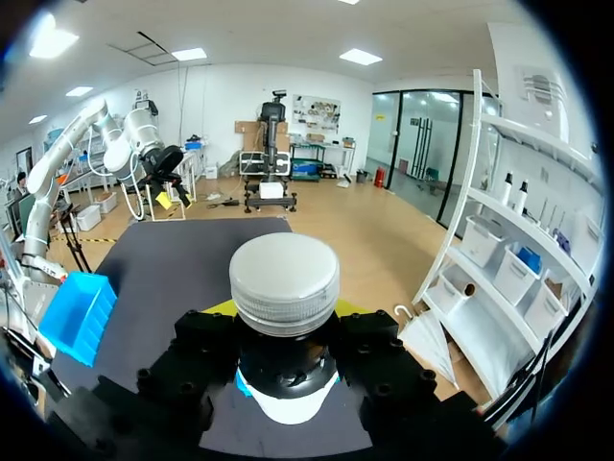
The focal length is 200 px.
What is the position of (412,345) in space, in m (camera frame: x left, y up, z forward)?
(-0.783, -0.813, 1.025)

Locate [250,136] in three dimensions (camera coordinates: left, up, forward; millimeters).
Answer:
(893, 1750, 3713)

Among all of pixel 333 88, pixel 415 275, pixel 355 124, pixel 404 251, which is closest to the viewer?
pixel 415 275

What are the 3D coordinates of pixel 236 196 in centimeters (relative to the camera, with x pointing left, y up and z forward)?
(91.7, 43.9, 303.5)

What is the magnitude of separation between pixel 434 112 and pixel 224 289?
4.00 metres

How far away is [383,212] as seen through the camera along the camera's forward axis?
297.5 cm

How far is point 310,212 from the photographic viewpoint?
9.018 feet

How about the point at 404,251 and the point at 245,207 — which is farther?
the point at 245,207

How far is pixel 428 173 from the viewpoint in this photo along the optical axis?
3017 millimetres

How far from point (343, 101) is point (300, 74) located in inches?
46.50

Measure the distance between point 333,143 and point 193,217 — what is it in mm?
3493

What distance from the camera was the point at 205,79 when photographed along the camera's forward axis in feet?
10.03

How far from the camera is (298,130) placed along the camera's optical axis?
13.549 feet

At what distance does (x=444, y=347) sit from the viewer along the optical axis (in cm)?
84.2

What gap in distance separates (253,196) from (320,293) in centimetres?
277.8

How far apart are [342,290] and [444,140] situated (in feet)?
9.99

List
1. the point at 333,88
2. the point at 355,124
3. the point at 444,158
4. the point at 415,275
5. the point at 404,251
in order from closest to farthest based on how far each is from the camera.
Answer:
1. the point at 415,275
2. the point at 404,251
3. the point at 444,158
4. the point at 333,88
5. the point at 355,124

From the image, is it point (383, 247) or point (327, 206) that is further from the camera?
point (327, 206)

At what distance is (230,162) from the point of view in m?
3.86

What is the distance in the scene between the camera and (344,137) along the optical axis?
14.580ft

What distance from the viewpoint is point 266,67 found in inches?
127.99

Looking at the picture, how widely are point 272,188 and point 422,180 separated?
2739 millimetres

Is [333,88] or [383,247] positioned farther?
[333,88]
